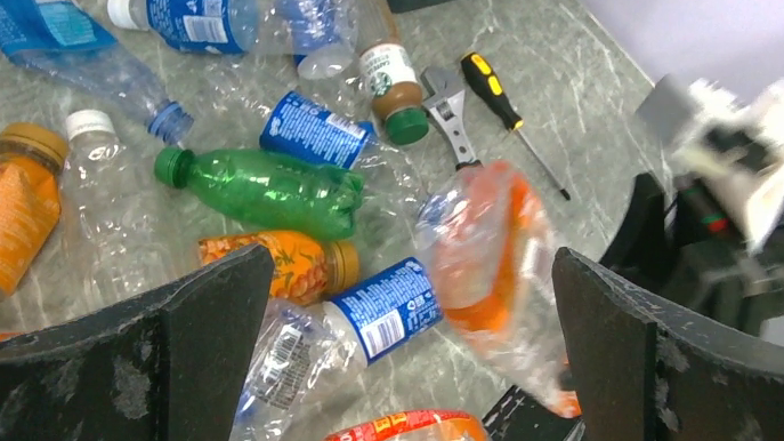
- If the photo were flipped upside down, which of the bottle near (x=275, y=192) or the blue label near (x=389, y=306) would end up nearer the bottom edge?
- the bottle
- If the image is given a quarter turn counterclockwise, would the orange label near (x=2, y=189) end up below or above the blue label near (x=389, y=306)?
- below
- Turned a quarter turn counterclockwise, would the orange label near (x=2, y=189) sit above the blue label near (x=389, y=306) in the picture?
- no
